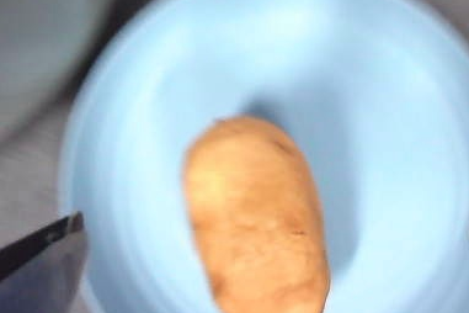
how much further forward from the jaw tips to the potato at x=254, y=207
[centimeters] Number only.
6.7
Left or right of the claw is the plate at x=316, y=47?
right
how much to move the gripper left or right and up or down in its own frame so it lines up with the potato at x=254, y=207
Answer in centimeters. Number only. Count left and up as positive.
1.1, -3.4
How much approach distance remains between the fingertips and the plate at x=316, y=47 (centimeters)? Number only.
14.1
